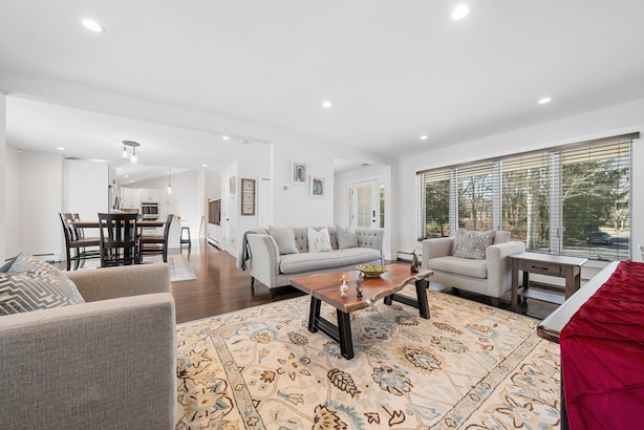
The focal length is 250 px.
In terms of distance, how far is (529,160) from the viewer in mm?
3967

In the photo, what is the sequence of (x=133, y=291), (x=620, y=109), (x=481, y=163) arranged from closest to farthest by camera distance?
(x=133, y=291) < (x=620, y=109) < (x=481, y=163)

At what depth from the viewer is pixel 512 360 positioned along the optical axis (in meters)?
1.75

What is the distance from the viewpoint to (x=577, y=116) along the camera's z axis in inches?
138

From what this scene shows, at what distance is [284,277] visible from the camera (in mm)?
3028

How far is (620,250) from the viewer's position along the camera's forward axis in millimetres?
3204

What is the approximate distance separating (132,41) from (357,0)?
6.04ft

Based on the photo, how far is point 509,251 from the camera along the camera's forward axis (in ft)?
9.48

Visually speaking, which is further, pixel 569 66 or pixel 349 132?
pixel 349 132

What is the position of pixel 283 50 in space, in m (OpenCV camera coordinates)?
(-0.33, -1.43, 2.17)

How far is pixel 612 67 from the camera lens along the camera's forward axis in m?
2.39

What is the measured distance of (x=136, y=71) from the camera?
8.16 feet

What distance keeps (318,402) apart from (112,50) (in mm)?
3158

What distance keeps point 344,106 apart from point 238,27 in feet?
5.46

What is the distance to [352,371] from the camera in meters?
1.60

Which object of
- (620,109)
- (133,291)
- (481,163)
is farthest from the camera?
(481,163)

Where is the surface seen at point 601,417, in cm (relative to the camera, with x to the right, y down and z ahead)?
(62, 45, 57)

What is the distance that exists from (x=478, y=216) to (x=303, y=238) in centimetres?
322

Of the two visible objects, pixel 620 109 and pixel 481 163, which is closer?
pixel 620 109

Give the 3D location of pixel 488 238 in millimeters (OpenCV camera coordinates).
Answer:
(2225, 314, 3384)

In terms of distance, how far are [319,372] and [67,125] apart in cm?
510

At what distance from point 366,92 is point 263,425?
3097 mm

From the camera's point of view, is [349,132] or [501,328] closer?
[501,328]
